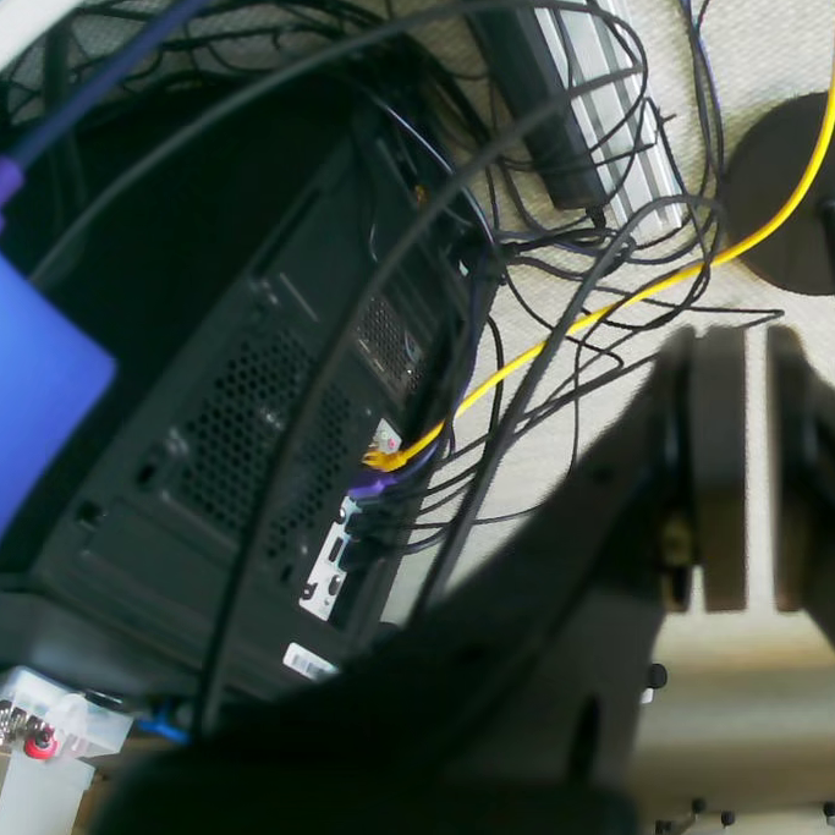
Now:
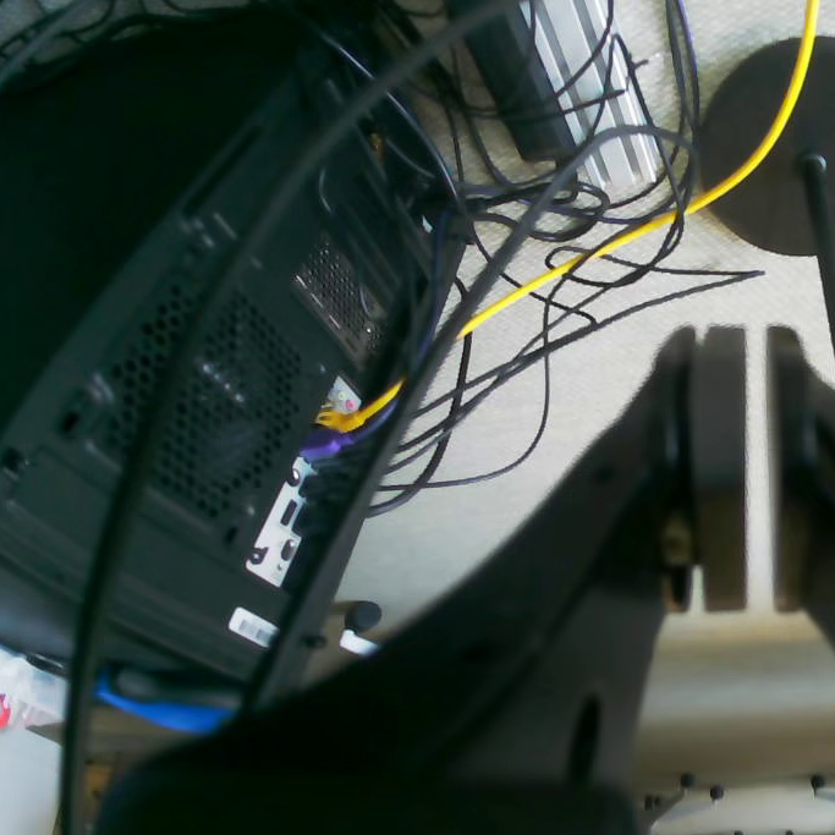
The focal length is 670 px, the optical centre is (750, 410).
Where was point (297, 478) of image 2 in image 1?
[344, 516]
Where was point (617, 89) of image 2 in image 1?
[647, 143]
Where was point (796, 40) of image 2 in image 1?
[820, 97]
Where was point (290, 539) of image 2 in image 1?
[336, 575]
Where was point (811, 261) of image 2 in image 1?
[829, 299]
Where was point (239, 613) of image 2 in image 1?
[292, 648]
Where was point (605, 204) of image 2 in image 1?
[632, 246]
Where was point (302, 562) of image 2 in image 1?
[345, 597]
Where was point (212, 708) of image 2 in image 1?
hidden
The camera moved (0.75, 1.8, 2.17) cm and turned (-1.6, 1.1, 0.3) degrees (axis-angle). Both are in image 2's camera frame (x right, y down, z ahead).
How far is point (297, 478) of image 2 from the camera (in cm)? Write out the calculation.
In image 1: (344, 516)
Lens distortion: small
With the camera's turn undone = (344, 516) rotated by (1.6, -1.1, -0.3) degrees = (328, 500)
Shift in x = 328 - 297 = 31 px
Pixels from centre = 328 - 750 = -422 px
Depth = (focal length * move right - pixels from centre * move ahead) / shift = (670 * 0.75 - (-422) * 2.17) / 31 = (502.5 - (-915.74)) / 31 = 1418.24 / 31 = 45.7 cm
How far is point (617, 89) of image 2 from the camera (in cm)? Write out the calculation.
In image 1: (647, 143)
Lens distortion: small
With the camera's turn undone = (647, 143) rotated by (1.6, -1.1, -0.3) degrees = (631, 121)
Shift in y = 121 - 89 = 32 px
Pixels from centre = 121 - 410 = -289 px
Depth = (focal length * move down - pixels from centre * move ahead) / shift = (670 * 1.8 - (-289) * 2.17) / 32 = (1206 - (-627.13)) / 32 = 1833.13 / 32 = 57.3 cm
